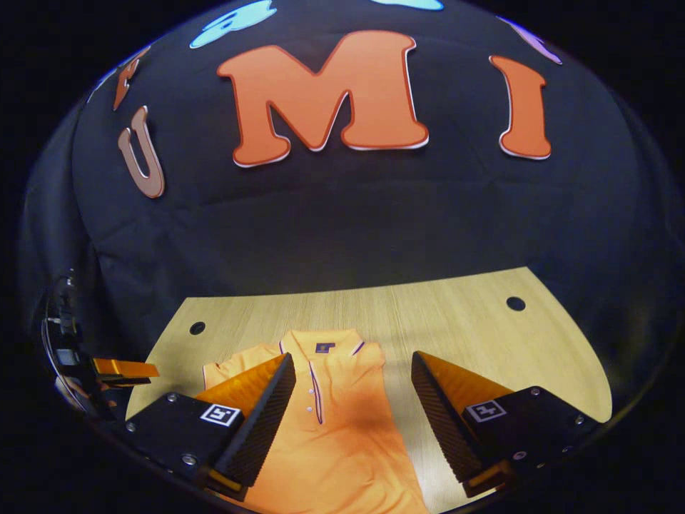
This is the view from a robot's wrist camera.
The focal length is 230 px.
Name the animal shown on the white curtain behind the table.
No animal; dark cloth with letters
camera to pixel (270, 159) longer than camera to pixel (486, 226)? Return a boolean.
false
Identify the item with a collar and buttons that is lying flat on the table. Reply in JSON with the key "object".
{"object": "polo shirt"}
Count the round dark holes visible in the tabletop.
There are two round dark holes visible in the tabletop.
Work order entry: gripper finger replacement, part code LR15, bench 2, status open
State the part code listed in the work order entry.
LR15
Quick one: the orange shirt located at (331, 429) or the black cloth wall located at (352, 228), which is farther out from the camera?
the black cloth wall
